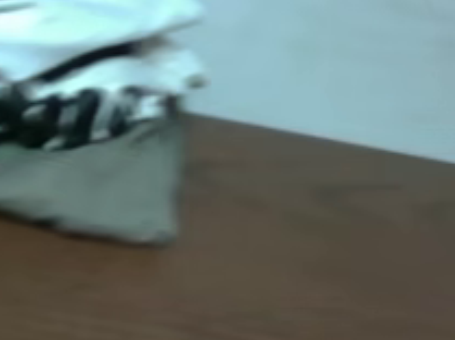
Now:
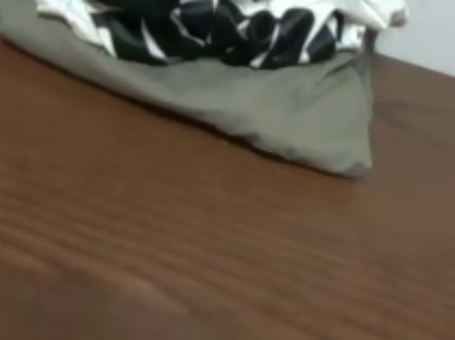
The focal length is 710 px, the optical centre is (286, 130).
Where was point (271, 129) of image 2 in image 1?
[72, 210]
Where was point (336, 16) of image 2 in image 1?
[130, 90]
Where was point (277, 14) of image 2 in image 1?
[69, 95]
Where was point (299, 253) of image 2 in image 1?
[106, 331]
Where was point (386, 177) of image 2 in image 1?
[195, 239]
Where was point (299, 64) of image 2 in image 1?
[94, 141]
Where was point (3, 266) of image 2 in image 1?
out of view
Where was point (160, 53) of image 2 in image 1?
out of view
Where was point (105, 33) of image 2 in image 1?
out of view
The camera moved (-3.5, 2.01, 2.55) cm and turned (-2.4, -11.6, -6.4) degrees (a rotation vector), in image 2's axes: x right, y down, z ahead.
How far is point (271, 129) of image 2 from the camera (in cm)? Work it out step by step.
Match in image 1: (72, 210)
Lens distortion: small
Without the rotation = (72, 210) rotated by (2.4, 11.6, 6.4) degrees = (216, 162)
Parallax in x = 216 − 271 = -55 px
Pixels from centre = 216 − 286 = -70 px
Depth = (focal length × move right − pixels from centre × move ahead) ÷ parallax = (710 × (-3.5) − (-70) × 2.55) ÷ (-55) = (-2485 − (-178.5)) ÷ (-55) = -2306.5 ÷ (-55) = 41.9 cm
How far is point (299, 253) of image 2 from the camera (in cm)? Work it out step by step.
Match in image 1: (106, 331)
Lens distortion: small
Without the rotation = (106, 331) rotated by (2.4, 11.6, 6.4) degrees = (236, 281)
Parallax in x = 236 − 299 = -63 px
Pixels from centre = 236 − 286 = -50 px
Depth = (focal length × move right − pixels from centre × move ahead) ÷ parallax = (710 × (-3.5) − (-50) × 2.55) ÷ (-63) = (-2485 − (-127.5)) ÷ (-63) = -2357.5 ÷ (-63) = 37.4 cm
